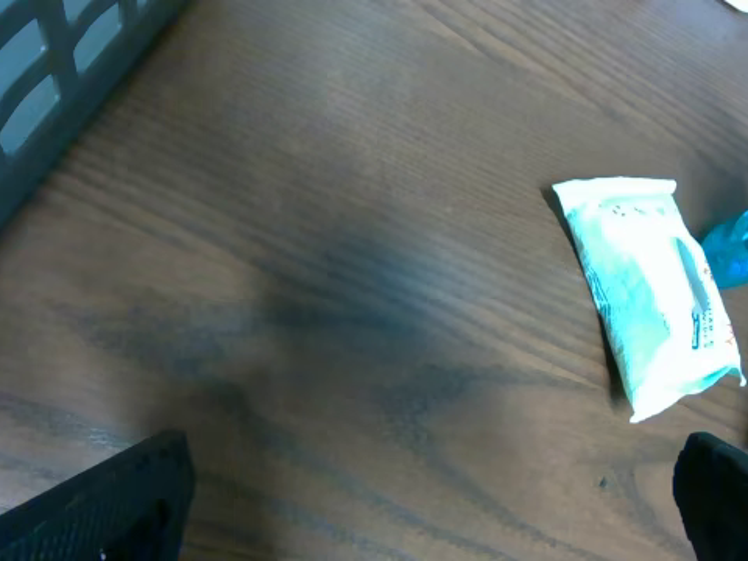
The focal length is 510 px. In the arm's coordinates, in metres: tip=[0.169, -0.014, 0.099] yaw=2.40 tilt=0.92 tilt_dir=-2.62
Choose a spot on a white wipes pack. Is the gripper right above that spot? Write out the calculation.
White wipes pack: at (650, 279)
Where the gripper would land: (320, 477)
Offset right in the picture ≈ 0.140 m
Offset up in the picture ≈ 0.087 m
Picture right, in the arm's axes = (cos(yaw), sin(yaw)) = (cos(2.40), sin(2.40)) = (-0.737, 0.675)
Picture up, in the arm's axes = (-sin(yaw), cos(yaw)) = (-0.675, -0.737)
Move = offset right × picture right + offset up × picture up = 0.140 × (-0.737, 0.675) + 0.087 × (-0.675, -0.737) = (-0.162, 0.030) m
Target = tip + move = (0.169, -0.014) + (-0.162, 0.030) = (0.007, 0.016) m
Length of the move = √((-0.162)² + 0.030²) = 0.165 m
Lined up (within 0.02 m)? 0.165 ≥ 0.02, so no
